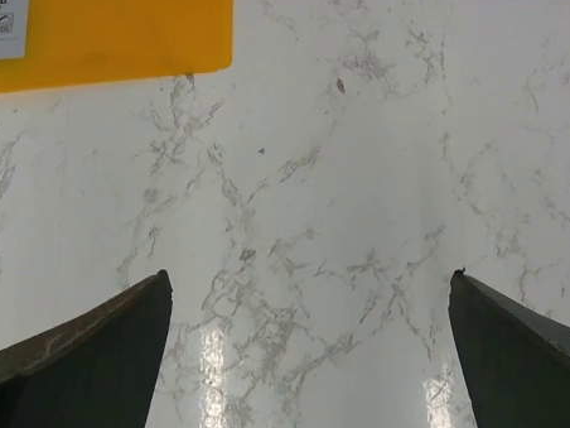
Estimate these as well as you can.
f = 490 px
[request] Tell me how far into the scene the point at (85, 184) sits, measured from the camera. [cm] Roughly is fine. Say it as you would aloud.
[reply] Forty-two centimetres.
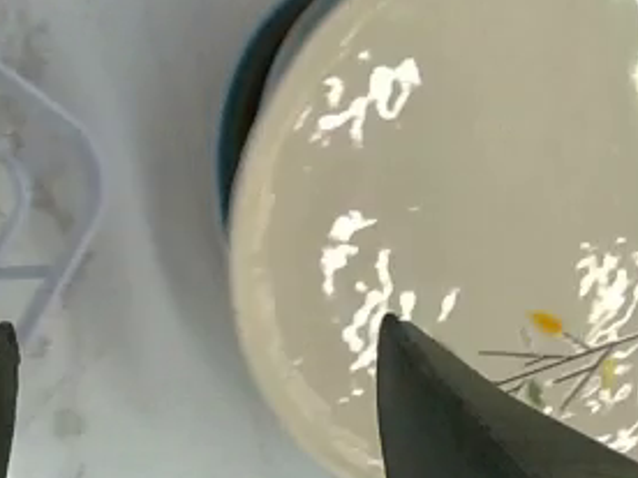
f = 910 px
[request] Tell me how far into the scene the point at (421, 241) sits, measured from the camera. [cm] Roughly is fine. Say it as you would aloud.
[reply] Twenty-nine centimetres.
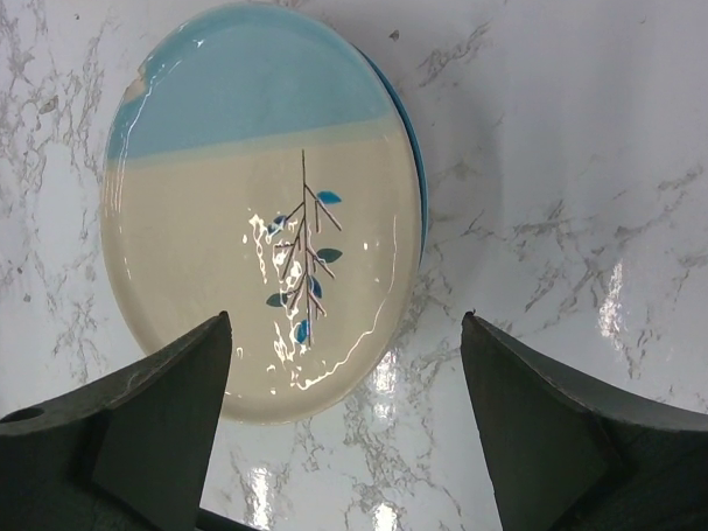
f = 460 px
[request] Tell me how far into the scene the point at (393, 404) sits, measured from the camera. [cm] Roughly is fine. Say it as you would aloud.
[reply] Twenty-six centimetres.
